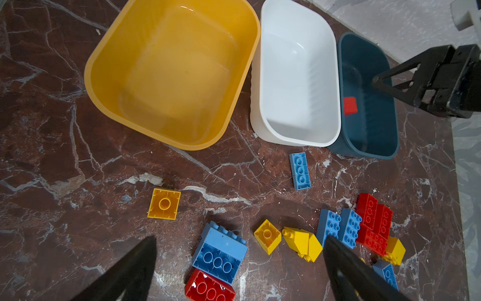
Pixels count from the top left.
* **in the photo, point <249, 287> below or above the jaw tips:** below
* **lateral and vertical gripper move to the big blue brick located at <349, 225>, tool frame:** 0.223m to the right; 0.188m down
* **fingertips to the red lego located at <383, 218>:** 0.437m
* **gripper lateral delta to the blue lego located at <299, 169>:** 0.120m to the right
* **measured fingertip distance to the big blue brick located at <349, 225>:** 0.340m
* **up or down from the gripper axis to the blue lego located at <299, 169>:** down
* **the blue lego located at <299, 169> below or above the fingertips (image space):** above
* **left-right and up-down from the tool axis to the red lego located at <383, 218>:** 0.325m to the right; 0.209m down
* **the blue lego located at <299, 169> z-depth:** 0.326m
